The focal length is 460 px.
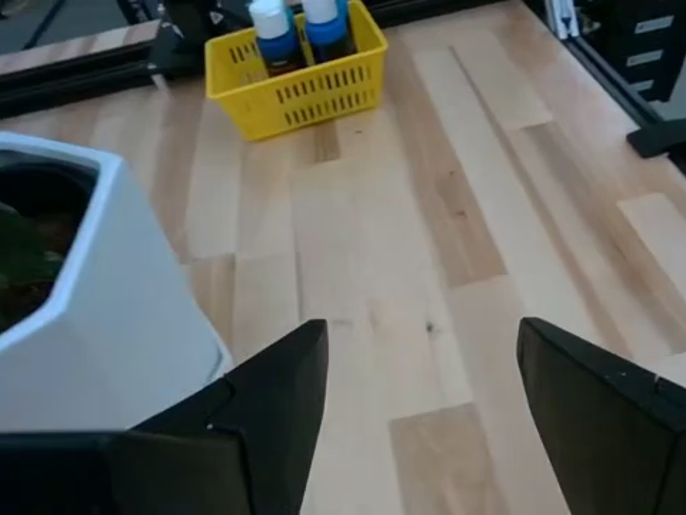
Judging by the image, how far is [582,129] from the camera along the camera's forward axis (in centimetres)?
35.0

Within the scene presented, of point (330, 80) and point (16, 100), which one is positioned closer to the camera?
point (330, 80)

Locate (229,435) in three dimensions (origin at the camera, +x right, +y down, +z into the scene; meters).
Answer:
(-0.014, 0.022, 0.058)

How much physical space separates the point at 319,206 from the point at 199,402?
297 mm

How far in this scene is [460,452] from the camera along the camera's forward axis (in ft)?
0.725

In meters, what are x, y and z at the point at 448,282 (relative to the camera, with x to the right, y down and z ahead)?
(0.066, 0.016, 0.287)

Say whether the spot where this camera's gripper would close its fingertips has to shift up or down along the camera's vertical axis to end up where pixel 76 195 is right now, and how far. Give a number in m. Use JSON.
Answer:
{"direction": "up", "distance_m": 0.046}

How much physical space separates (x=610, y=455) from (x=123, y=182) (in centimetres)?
18.9

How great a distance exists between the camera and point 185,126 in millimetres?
476

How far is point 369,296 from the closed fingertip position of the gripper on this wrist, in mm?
186

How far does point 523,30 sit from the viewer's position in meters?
0.465

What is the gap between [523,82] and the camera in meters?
0.406

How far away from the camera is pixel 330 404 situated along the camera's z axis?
254mm

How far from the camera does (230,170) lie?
412 mm

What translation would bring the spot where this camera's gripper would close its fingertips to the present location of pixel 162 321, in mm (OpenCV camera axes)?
(-100, 8, 103)

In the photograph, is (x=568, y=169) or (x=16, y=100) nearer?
(x=568, y=169)

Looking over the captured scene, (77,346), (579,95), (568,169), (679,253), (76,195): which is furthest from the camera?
(579,95)

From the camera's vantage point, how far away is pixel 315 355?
0.290 ft

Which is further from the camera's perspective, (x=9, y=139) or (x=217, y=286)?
(x=217, y=286)

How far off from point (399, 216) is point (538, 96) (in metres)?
0.178

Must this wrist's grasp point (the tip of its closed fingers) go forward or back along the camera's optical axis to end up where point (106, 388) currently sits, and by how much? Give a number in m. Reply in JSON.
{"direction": "forward", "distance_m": 0.071}

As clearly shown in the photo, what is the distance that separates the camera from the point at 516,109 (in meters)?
0.384

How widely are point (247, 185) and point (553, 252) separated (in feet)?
0.808

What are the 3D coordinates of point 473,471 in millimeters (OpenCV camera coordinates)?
(63, 102, 214)

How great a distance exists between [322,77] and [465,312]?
0.235 m

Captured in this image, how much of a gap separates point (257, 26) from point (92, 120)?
0.251m

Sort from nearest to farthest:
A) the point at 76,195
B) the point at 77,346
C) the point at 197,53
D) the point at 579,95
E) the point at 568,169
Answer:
1. the point at 77,346
2. the point at 76,195
3. the point at 568,169
4. the point at 579,95
5. the point at 197,53
